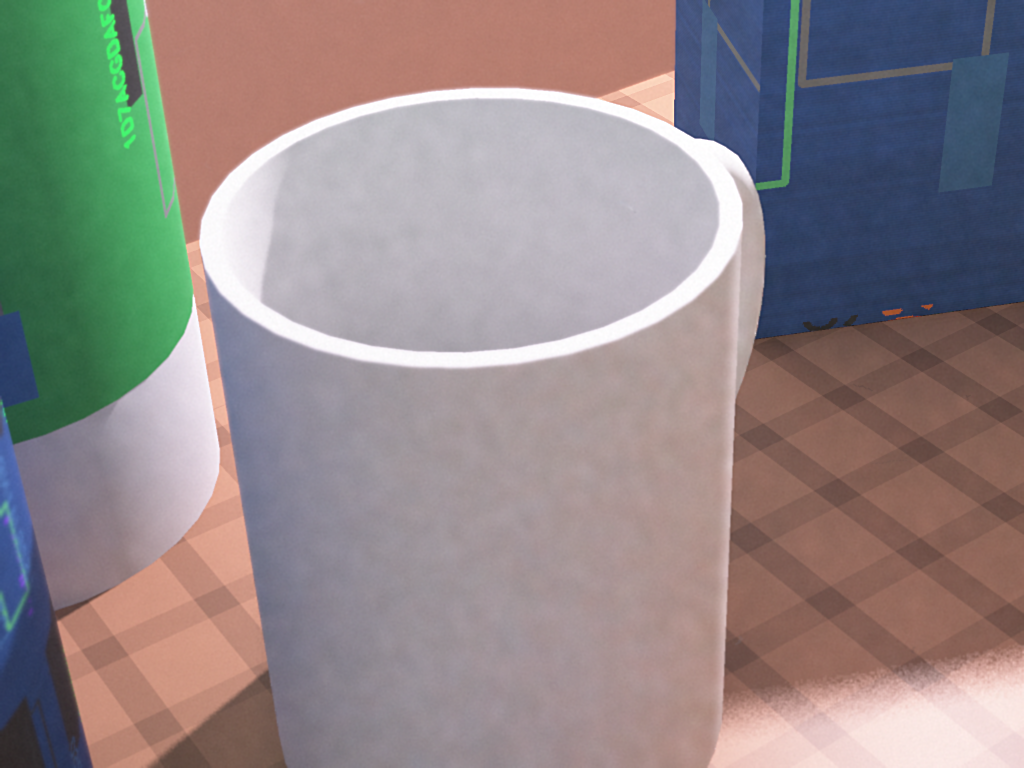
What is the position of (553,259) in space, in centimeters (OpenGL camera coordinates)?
(0.7, 2.1, -31.1)

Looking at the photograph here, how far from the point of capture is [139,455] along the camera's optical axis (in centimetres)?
34.5

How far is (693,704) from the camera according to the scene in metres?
0.293

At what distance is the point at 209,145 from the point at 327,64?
26.4 cm

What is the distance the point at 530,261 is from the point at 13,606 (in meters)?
0.110

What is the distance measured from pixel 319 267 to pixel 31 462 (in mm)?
70

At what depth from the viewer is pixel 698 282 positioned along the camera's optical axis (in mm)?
248

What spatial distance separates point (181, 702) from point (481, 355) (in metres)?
0.123

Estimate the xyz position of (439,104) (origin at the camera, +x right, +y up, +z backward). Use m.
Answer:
(-0.012, 0.045, -0.295)

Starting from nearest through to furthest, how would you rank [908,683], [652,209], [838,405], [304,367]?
[304,367]
[652,209]
[908,683]
[838,405]

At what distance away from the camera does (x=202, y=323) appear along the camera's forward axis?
1.400 feet

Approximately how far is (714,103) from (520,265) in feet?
0.382

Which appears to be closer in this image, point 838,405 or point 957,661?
point 957,661

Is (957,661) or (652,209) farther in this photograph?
(957,661)

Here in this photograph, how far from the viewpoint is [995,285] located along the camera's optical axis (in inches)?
16.36

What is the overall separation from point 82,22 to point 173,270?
2.30 inches

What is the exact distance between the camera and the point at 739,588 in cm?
34.6

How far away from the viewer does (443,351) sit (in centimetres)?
32.3

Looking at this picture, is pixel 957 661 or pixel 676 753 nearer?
pixel 676 753

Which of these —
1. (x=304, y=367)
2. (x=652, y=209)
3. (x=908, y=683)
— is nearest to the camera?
(x=304, y=367)

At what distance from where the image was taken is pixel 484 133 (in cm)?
29.9

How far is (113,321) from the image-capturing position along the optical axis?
327 millimetres

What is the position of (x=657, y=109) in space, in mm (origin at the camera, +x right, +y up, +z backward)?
(40, 76, -505)
